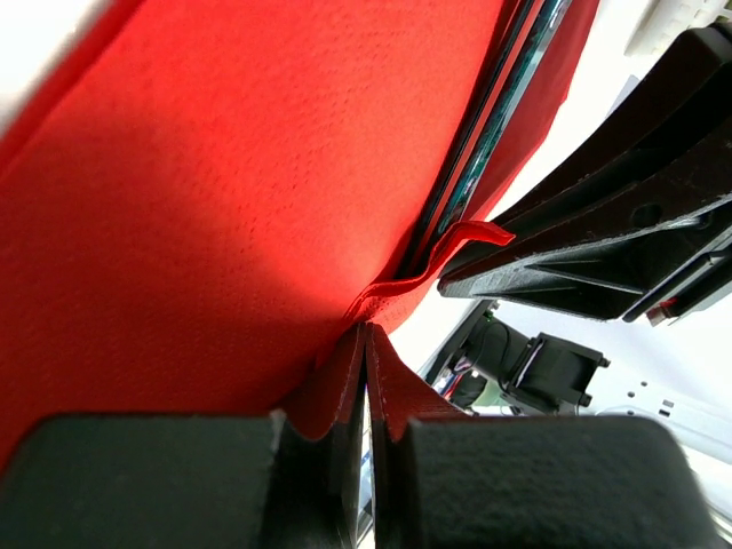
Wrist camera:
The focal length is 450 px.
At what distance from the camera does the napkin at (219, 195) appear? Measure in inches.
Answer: Close to 2.7 inches.
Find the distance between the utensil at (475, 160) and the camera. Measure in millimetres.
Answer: The utensil at (475, 160) sits about 138 millimetres away.
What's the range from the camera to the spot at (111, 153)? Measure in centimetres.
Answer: Close to 5.3 centimetres.
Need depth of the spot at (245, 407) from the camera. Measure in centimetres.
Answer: Looks like 11.9 centimetres.
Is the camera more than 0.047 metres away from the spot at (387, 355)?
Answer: yes
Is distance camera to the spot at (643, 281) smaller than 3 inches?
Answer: no
